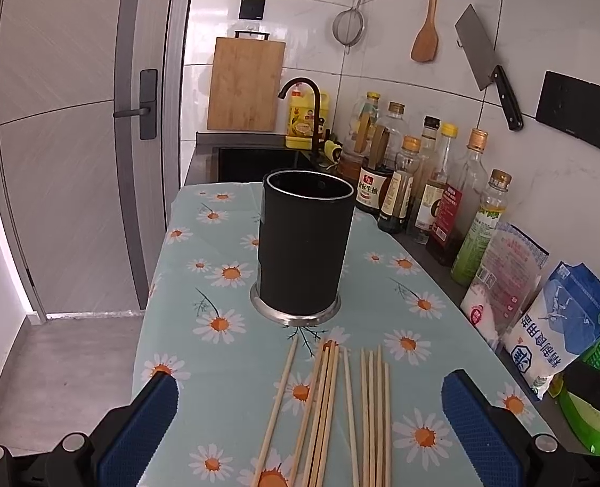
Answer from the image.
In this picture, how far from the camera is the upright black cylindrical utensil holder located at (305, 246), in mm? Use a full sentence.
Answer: From the viewpoint of this photo, the upright black cylindrical utensil holder located at (305, 246) is 350 mm away.
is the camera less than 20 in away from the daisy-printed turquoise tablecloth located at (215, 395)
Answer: Yes.
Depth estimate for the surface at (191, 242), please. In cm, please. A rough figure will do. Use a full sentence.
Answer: The surface at (191, 242) is at a depth of 54 cm.
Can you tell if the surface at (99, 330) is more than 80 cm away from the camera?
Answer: Yes.
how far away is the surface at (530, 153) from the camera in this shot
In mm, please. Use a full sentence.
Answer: Seen from the camera, the surface at (530, 153) lies at a depth of 417 mm.
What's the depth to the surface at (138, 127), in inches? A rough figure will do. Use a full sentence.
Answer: The distance from the camera to the surface at (138, 127) is 44 in.
